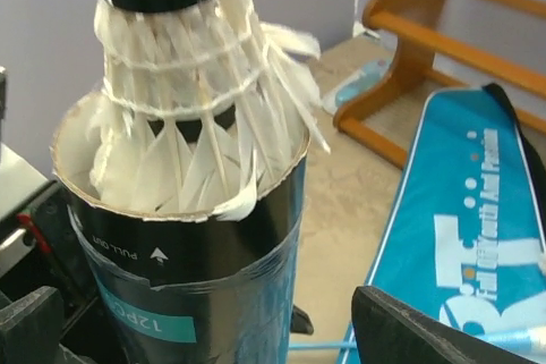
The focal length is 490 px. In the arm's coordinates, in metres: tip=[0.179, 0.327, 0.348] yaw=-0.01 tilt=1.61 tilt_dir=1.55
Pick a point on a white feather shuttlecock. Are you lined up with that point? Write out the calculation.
White feather shuttlecock: at (204, 123)
Spot straight below the gripper: (206, 295)
Offset right in the image ≈ 0.010 m
Offset up in the image ≈ 0.005 m
Image right, in the arm's axes = (cos(yaw), sin(yaw)) = (cos(-0.01), sin(-0.01)) = (1.000, -0.010)
Image up, in the arm's axes = (-sin(yaw), cos(yaw)) = (0.010, 1.000)
Move = offset right · image right + offset up · image up = 0.010 · (1.000, -0.010) + 0.005 · (0.010, 1.000) = (0.010, 0.005) m
Target = tip + move = (0.179, 0.327) + (0.010, 0.005) = (0.189, 0.332) m
Distance to move = √(0.010² + 0.005²) = 0.011 m
Lined up (within 0.02 m)? 0.011 < 0.02, so yes
